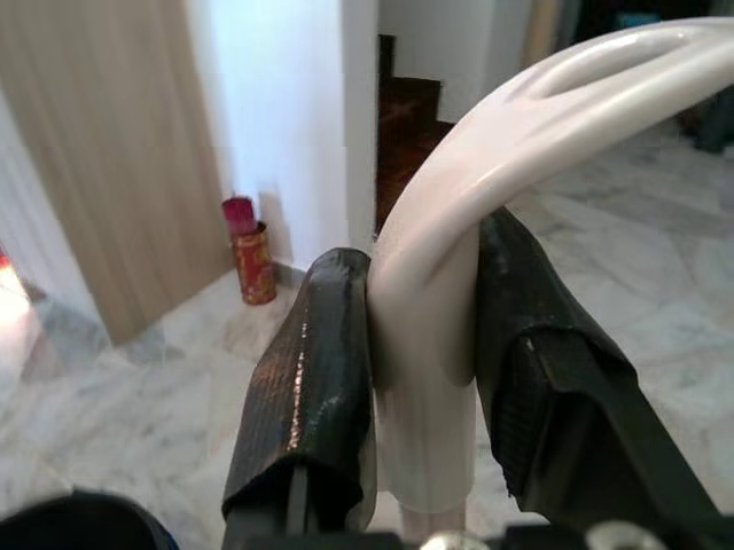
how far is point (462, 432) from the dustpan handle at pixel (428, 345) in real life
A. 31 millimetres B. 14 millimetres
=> A
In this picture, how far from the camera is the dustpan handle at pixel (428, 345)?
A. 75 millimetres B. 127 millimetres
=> A
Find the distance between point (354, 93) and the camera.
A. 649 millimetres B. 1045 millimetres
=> B
